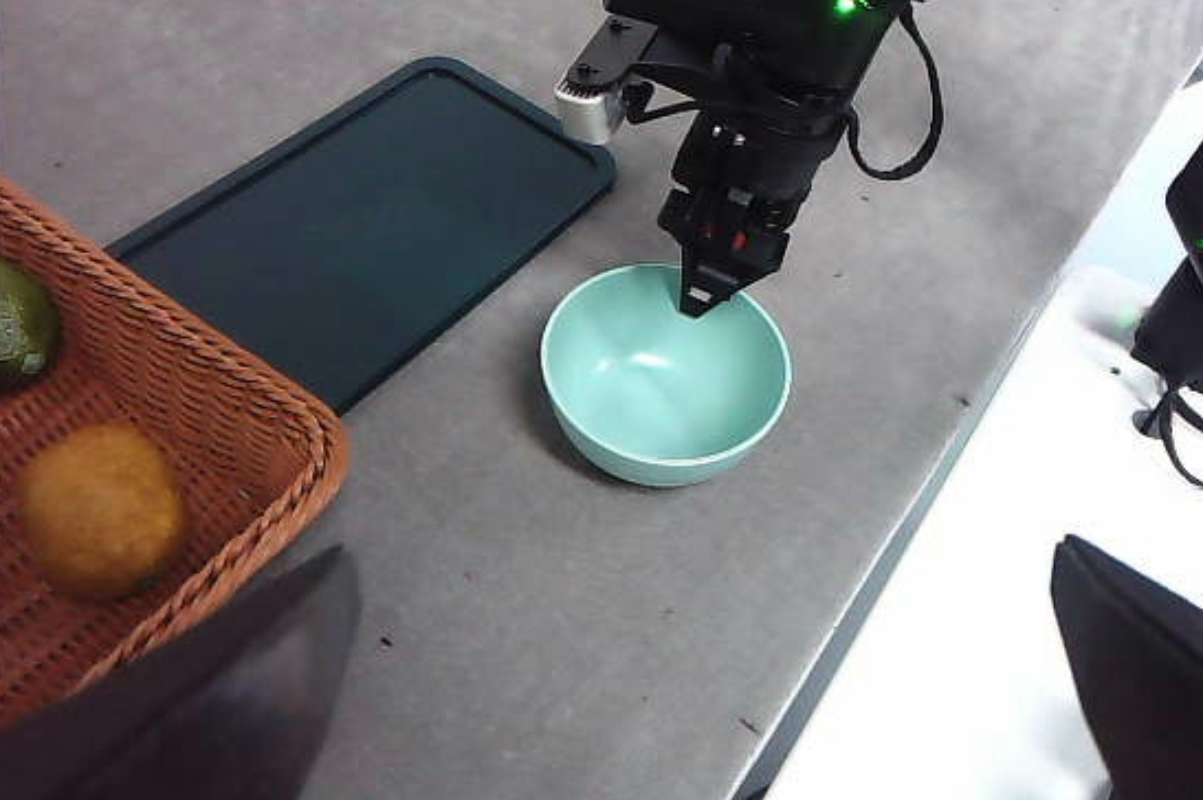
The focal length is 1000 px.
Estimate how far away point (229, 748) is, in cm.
9.5
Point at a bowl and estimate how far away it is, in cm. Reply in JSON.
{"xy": [669, 376], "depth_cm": 52.3}
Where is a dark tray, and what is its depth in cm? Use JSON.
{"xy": [352, 216], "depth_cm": 57.0}
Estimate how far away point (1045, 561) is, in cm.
49.7
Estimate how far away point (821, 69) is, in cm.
39.0
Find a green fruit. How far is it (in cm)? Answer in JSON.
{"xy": [14, 324], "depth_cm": 43.7}
